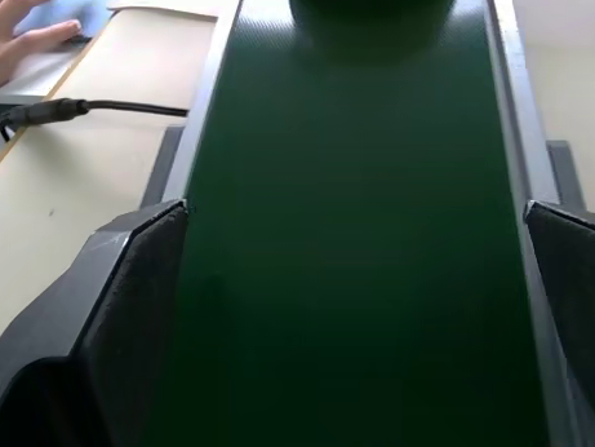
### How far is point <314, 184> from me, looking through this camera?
129 mm

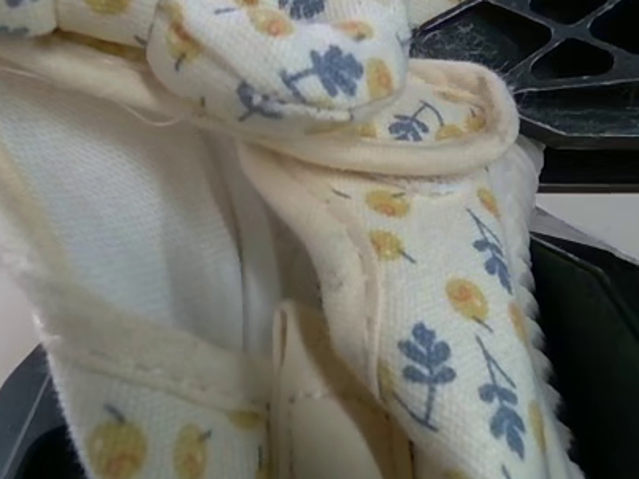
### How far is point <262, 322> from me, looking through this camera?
71 mm

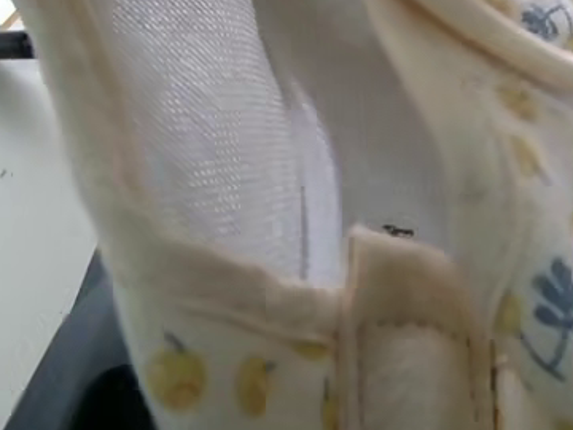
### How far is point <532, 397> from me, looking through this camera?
62 mm

